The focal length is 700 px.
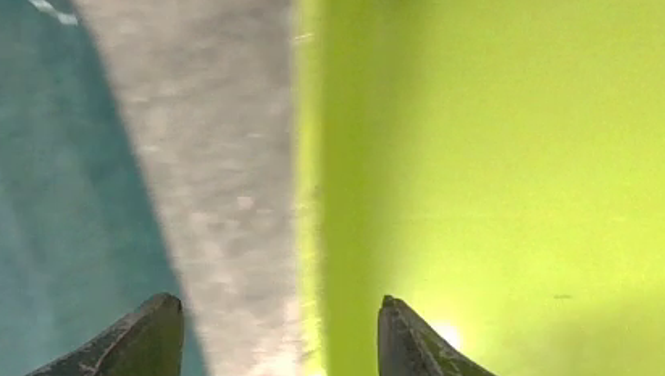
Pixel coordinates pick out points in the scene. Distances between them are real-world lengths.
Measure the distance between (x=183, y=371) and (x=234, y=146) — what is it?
4.81 inches

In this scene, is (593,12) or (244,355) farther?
(244,355)

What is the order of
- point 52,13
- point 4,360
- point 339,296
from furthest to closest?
point 4,360 > point 52,13 > point 339,296

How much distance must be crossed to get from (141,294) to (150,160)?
7.0 centimetres

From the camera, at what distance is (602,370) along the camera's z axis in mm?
342

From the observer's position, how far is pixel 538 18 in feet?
1.056

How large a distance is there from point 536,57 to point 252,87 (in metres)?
0.132

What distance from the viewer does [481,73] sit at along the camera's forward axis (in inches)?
12.87

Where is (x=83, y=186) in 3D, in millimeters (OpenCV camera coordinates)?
(-126, -1, 348)

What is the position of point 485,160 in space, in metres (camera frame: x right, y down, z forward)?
(0.071, -0.013, 0.332)

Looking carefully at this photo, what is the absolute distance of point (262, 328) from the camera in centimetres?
35.1

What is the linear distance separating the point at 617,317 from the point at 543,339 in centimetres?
3.6

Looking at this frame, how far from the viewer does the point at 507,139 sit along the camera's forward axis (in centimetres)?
33.0

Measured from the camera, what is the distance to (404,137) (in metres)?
0.333

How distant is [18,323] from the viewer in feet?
1.184

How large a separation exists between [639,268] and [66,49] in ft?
0.969

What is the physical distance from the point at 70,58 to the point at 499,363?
0.851 ft

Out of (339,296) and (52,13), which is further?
(52,13)

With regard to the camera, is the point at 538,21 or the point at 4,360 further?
the point at 4,360

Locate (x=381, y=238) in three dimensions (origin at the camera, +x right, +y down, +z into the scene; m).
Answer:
(0.024, 0.025, 0.341)

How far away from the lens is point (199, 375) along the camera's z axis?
35.8 centimetres

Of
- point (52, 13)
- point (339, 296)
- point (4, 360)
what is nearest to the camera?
point (339, 296)

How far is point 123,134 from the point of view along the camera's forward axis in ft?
1.124
